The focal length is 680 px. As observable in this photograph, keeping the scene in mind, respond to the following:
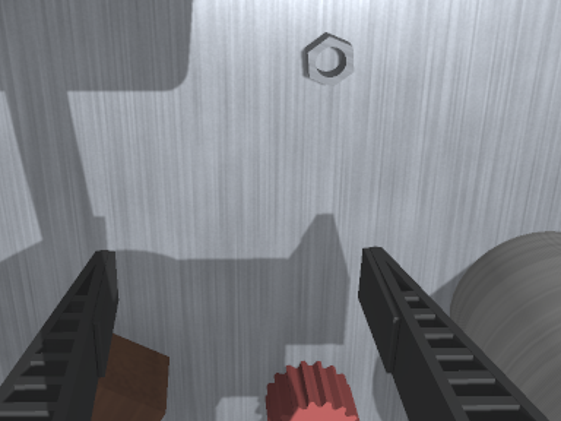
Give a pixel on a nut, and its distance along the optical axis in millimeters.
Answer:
(339, 70), 201 millimeters

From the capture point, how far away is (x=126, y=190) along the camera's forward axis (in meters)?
0.215

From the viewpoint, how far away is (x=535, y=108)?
0.714 ft

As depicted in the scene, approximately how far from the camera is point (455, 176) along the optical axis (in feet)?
0.738

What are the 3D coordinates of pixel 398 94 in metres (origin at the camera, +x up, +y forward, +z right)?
(0.035, 0.211, 0.035)

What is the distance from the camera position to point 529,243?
0.758ft

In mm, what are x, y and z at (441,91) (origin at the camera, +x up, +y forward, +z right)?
(36, 212, 48)

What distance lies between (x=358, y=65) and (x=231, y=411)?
0.452 ft

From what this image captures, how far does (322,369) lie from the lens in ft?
0.817

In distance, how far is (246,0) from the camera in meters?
0.193

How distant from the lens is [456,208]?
230mm

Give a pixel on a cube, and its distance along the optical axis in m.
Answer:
(127, 402), 0.217 m

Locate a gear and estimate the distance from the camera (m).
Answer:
[308,408], 0.234 m

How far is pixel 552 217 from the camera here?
9.27 inches
